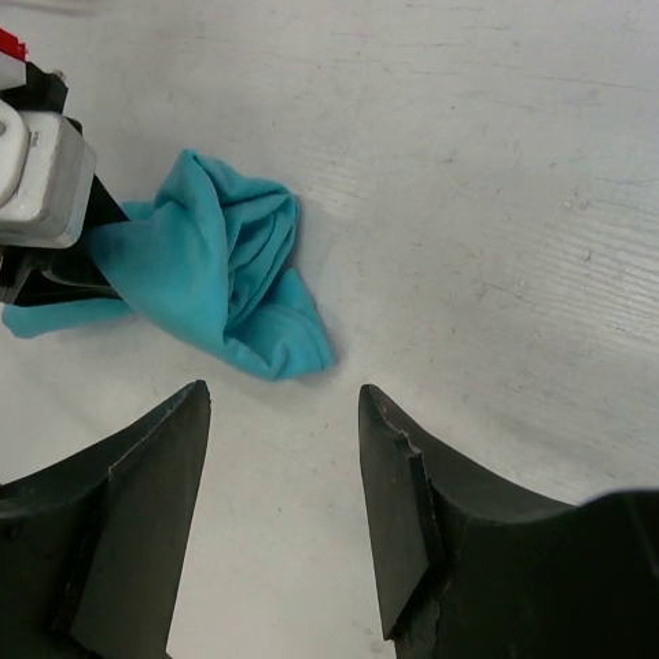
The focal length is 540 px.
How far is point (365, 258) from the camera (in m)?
0.28
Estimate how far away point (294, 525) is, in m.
0.30
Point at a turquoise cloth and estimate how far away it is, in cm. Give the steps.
Position in the image: (197, 261)
Endpoints: (169, 331), (199, 155)
Size in pixels = √((199 - 169)² + (331 - 155)²) = 179 px
Physical size ≈ 9.1 cm
Depth = focal length · physical size / size in pixels = 540 · 9.1 / 179 = 27.5 cm
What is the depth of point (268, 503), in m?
0.31
